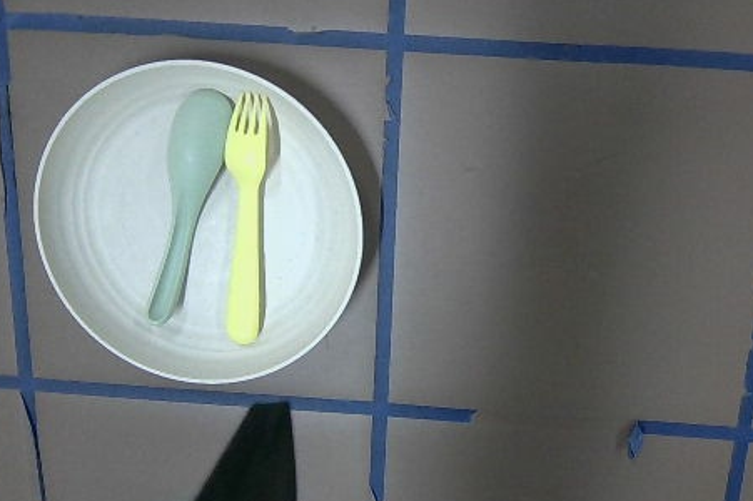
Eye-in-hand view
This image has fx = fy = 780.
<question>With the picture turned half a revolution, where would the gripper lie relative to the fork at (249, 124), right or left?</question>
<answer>left</answer>
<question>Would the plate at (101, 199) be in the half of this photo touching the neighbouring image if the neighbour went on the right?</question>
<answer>no</answer>
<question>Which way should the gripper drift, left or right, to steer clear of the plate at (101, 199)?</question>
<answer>right</answer>
